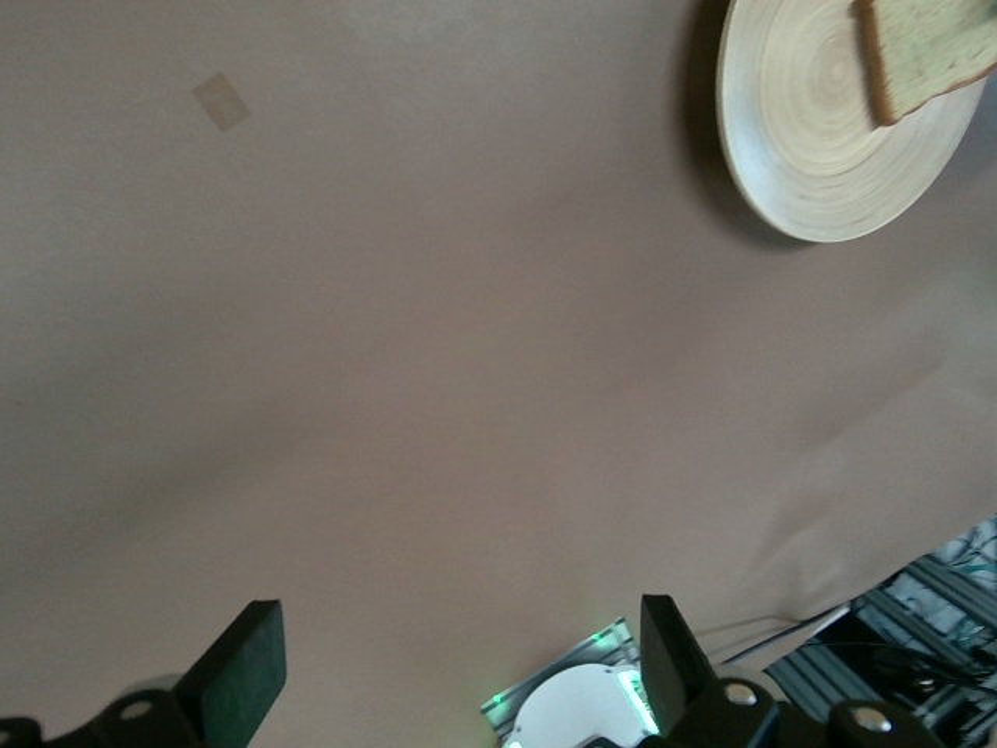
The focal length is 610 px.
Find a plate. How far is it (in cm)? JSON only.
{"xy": [826, 175], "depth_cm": 56.1}
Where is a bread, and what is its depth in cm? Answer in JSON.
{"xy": [929, 47], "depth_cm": 52.3}
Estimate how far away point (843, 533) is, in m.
0.800
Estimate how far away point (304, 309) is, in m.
0.461
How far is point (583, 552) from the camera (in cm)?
65.0
